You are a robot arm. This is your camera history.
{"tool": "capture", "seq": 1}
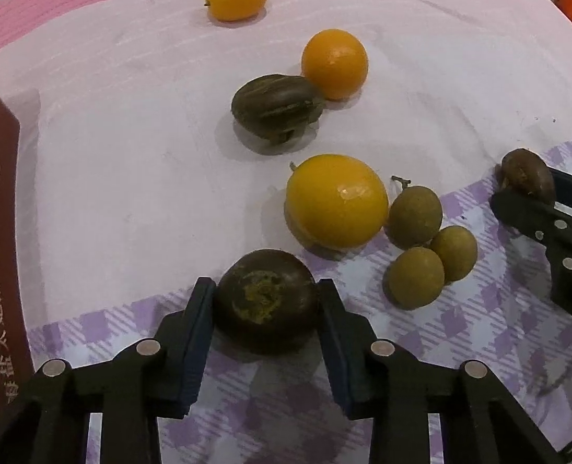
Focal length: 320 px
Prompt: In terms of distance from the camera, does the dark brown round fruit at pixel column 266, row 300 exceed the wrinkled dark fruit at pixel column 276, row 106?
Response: nope

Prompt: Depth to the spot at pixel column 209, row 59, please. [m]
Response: Looks like 0.168 m.

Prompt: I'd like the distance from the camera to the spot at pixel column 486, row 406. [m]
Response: Its depth is about 0.056 m.

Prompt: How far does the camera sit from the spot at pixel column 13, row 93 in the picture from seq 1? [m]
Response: Approximately 0.150 m.

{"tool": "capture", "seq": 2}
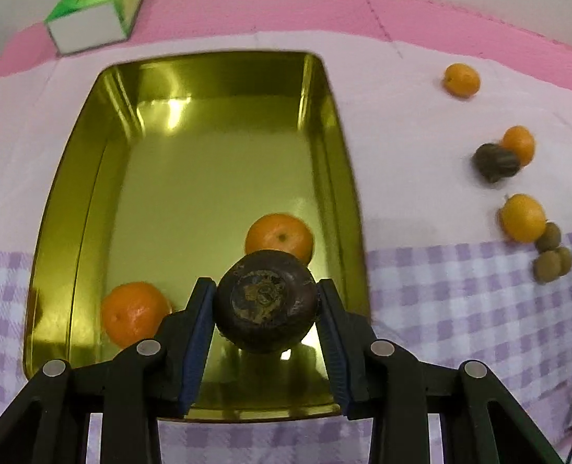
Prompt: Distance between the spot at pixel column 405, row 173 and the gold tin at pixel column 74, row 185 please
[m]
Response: Estimated: 0.239 m.

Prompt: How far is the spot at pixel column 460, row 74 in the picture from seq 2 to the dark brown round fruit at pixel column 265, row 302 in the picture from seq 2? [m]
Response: The distance is about 0.297 m.

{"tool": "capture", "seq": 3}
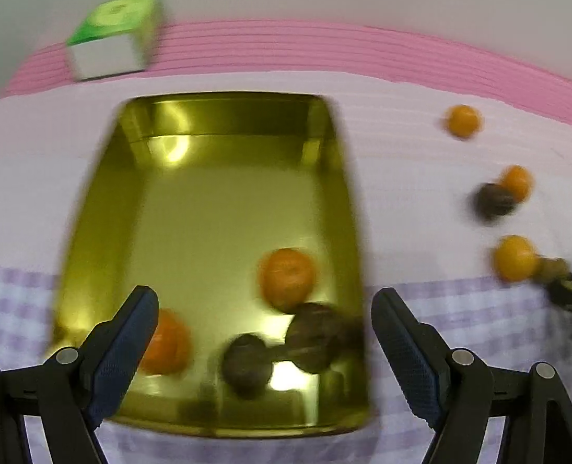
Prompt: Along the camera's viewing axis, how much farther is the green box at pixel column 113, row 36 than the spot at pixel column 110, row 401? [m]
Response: Roughly 0.208 m farther from the camera.

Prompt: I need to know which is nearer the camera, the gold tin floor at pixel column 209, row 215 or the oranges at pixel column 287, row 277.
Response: The oranges are closer.

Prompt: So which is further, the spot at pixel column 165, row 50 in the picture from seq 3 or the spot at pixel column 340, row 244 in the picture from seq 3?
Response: The spot at pixel column 165, row 50 in the picture from seq 3 is the more distant one.

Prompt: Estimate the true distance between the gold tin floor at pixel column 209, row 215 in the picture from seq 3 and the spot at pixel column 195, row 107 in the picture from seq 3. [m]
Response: Somewhere around 0.093 m.

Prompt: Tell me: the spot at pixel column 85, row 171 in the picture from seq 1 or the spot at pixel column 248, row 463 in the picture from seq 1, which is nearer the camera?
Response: The spot at pixel column 248, row 463 in the picture from seq 1 is nearer.

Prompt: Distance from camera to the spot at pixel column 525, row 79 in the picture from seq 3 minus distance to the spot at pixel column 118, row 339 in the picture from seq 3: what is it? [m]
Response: Around 0.327 m deeper.

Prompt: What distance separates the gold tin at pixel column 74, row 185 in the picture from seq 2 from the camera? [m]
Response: The gold tin at pixel column 74, row 185 in the picture from seq 2 sits about 0.179 m away.

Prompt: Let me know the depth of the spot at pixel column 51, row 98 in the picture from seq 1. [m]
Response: About 0.151 m.

